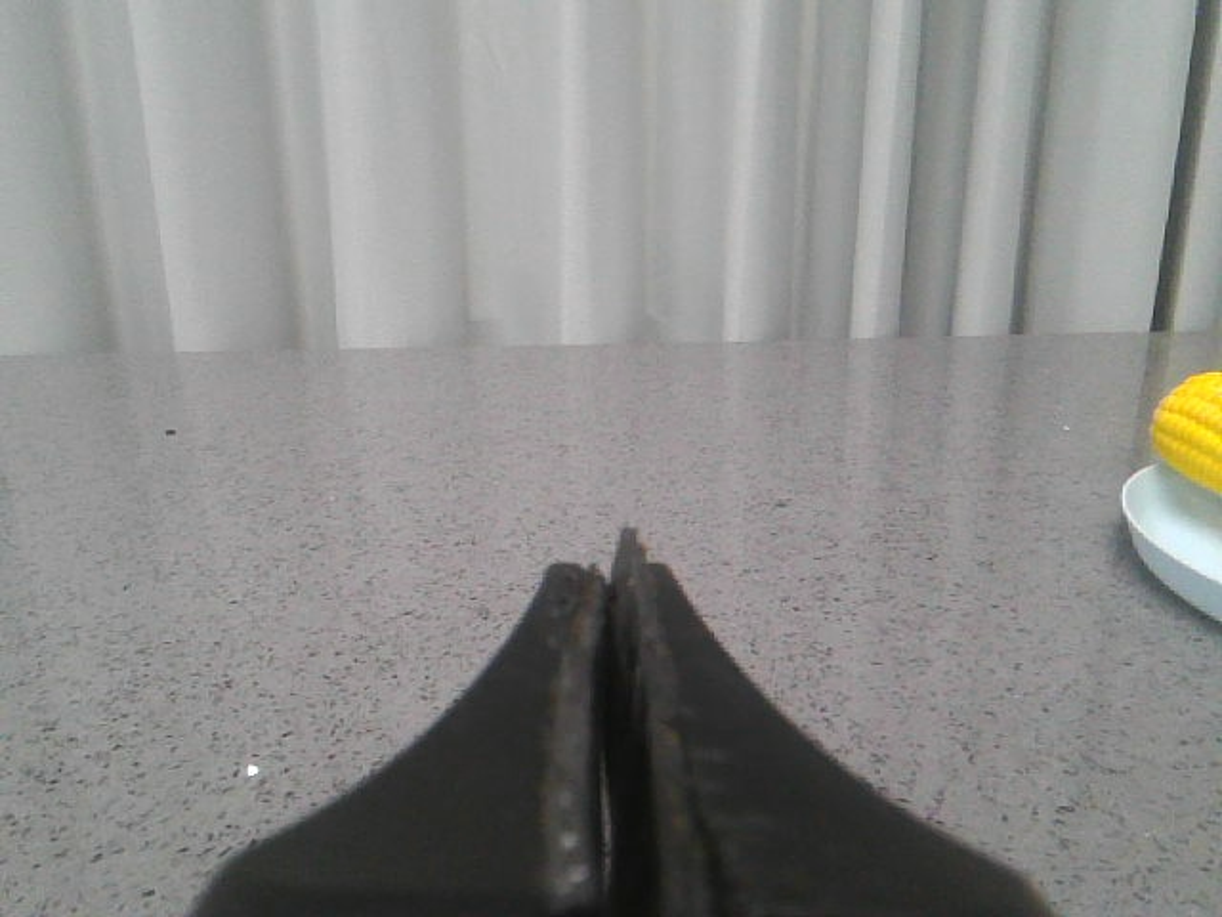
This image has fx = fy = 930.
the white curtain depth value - 70.2 cm
